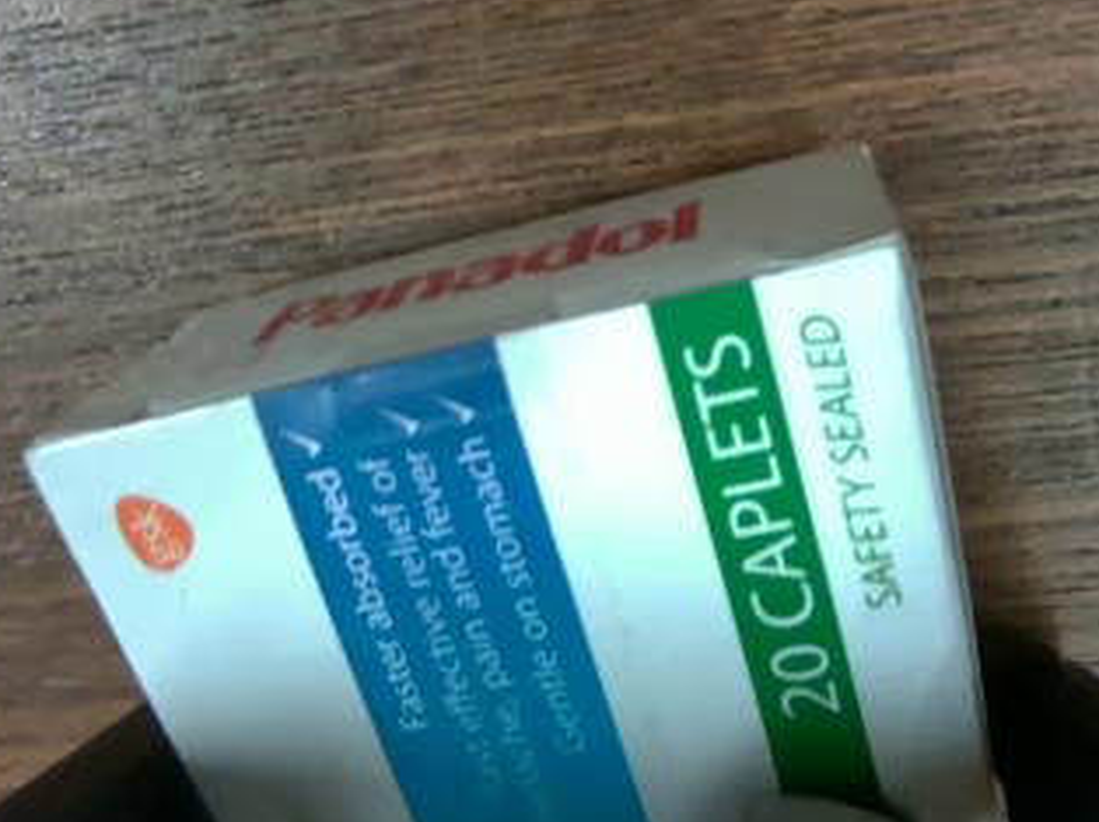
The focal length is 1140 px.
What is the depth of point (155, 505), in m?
0.069
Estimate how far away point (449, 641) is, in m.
0.070
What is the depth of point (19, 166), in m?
0.085
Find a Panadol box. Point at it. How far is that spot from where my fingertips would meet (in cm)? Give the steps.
Where the fingertips would meet: pixel (666, 706), depth ≈ 9.5 cm
Panadol box: pixel (505, 501), depth ≈ 6.7 cm
Ahead = object depth - fingertip depth = 6.7 - 9.5 = -2.8 cm
Right of the fingertips ≈ -0.9 cm
Down from the fingertips ≈ -2.2 cm
Distance = sqrt(ahead^2 + right^2 + down^2) = sqrt((-2.8)^2 + (-0.9)^2 + (-2.2)^2) = 3.7 cm
